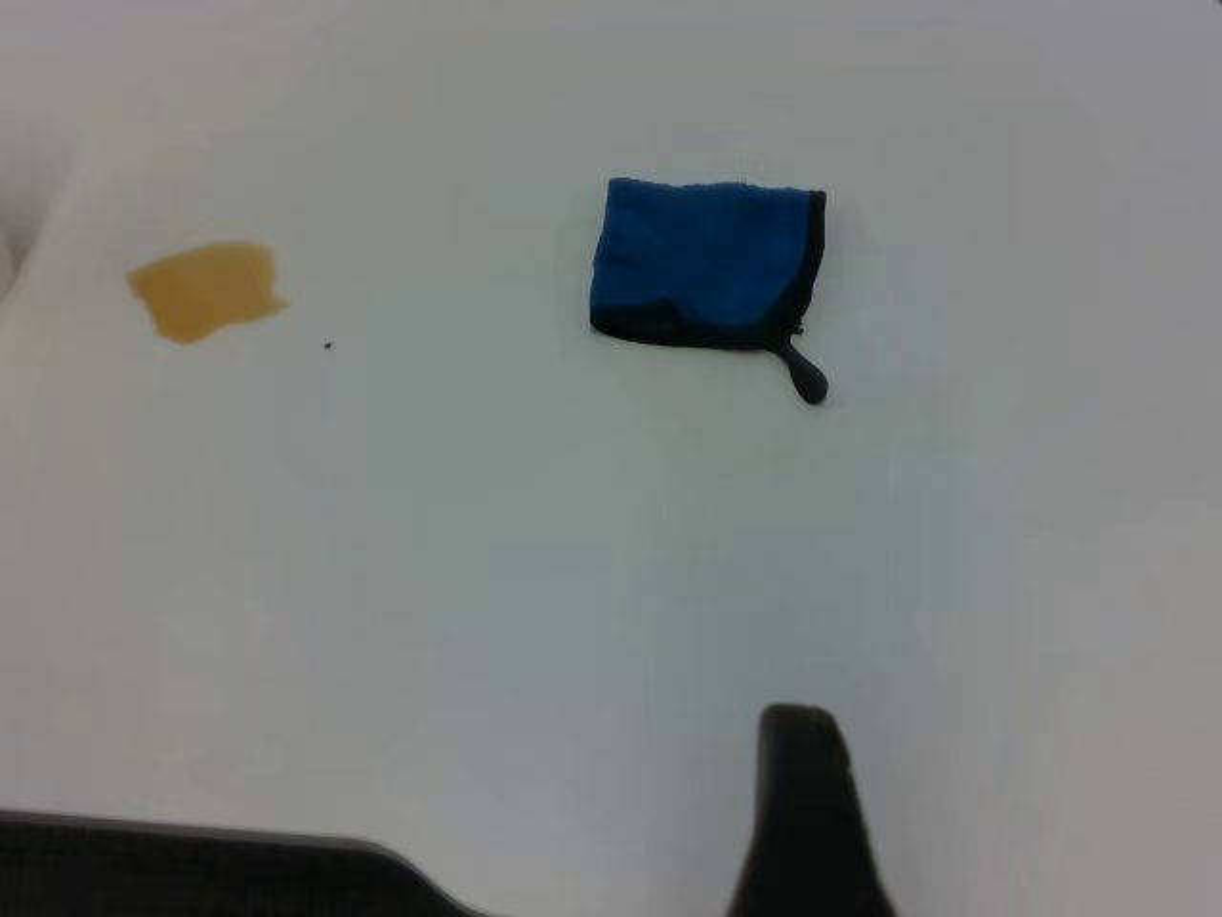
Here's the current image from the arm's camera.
Is a rightward sweep from the image centre the one that risks meeting the stain? -> no
To put the stain on the opposite side of the rag in the camera's view, should it be moved right or left? -> right
